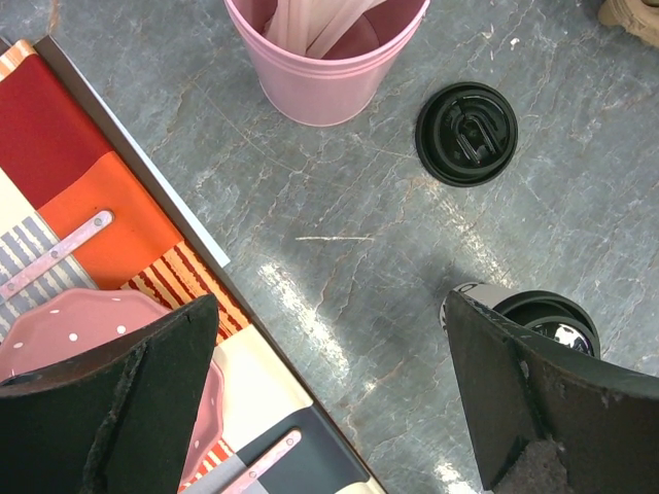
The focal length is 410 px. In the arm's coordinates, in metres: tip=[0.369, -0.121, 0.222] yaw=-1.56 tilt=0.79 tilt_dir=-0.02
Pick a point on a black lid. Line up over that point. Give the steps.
Black lid: at (467, 122)
Going straight down, the gripper lands at: (327, 248)
Gap right in the image ≈ 0.119 m
Gap up in the image ≈ 0.107 m
Image right, in the arm's axes = (cos(yaw), sin(yaw)) = (cos(-1.56), sin(-1.56)) = (0.011, -1.000)
Image up, in the arm's axes = (-sin(yaw), cos(yaw)) = (1.000, 0.011)
Move = gap right × image right + gap up × image up = 0.119 × (0.011, -1.000) + 0.107 × (1.000, 0.011) = (0.108, -0.118) m
Target = tip + move = (0.369, -0.121) + (0.108, -0.118) = (0.477, -0.239) m
Length of the move = √(0.108² + (-0.118)²) = 0.160 m
Already lined up (within 0.02 m)? 0.160 ≥ 0.02, so no
